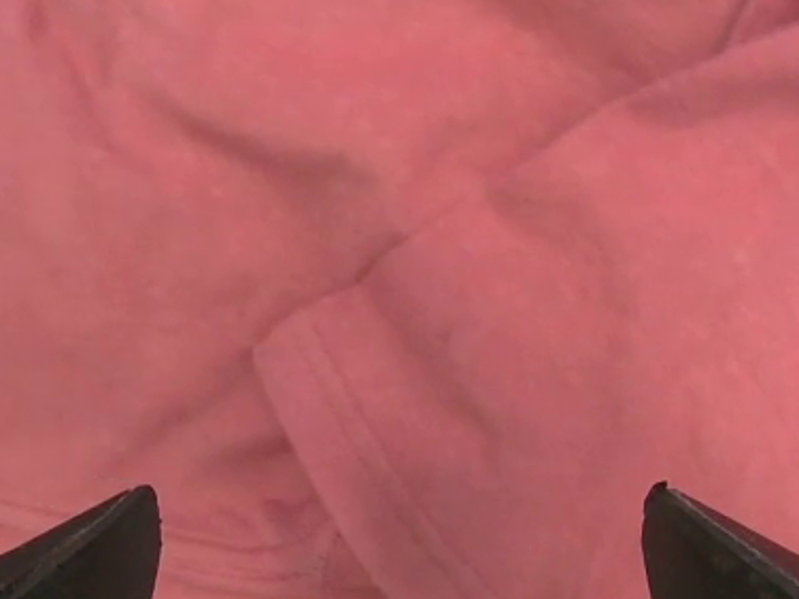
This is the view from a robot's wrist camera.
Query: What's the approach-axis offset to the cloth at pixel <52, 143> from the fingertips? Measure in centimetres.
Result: Approximately 11.1 centimetres
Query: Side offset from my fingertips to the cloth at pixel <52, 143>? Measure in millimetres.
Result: Left by 91 millimetres
